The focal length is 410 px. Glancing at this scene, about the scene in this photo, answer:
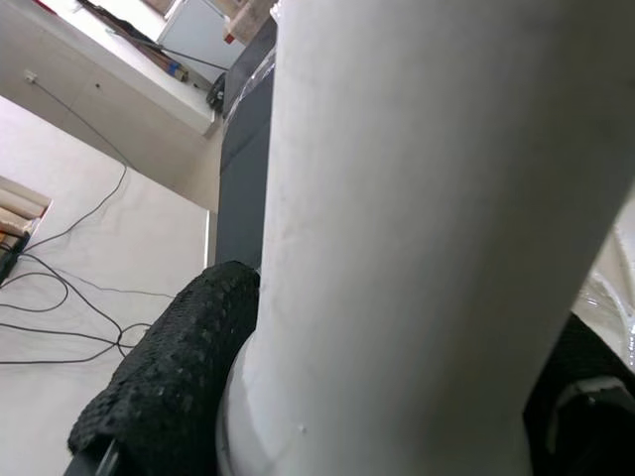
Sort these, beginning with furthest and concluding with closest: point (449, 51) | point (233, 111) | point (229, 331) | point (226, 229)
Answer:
point (233, 111) → point (226, 229) → point (229, 331) → point (449, 51)

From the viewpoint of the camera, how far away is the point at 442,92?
0.049 metres

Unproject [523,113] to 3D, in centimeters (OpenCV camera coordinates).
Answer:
(2.5, -1.5, 4.8)

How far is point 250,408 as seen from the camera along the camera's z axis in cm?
6.1

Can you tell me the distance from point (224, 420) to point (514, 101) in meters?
0.060

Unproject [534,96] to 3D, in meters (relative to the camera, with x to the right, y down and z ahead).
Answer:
(0.026, -0.017, 0.048)

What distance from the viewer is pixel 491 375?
0.061 metres

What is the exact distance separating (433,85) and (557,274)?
3.2cm

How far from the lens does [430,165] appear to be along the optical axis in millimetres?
51

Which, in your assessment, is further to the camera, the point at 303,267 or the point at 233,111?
the point at 233,111

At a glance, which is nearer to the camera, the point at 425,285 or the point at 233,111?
the point at 425,285

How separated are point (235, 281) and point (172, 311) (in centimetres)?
1.4

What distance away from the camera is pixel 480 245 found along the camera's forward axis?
0.052 m

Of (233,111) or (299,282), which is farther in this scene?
(233,111)

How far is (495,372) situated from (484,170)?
1.25 inches

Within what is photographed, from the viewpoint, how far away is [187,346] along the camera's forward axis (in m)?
0.061

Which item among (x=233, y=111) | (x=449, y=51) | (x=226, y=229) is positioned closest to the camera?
(x=449, y=51)

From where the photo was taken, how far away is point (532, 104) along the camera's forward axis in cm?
4.8

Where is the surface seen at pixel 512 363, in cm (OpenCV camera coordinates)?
(3.0, 2.0, 6.1)

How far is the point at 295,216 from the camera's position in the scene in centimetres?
6.2

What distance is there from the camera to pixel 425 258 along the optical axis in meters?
0.053
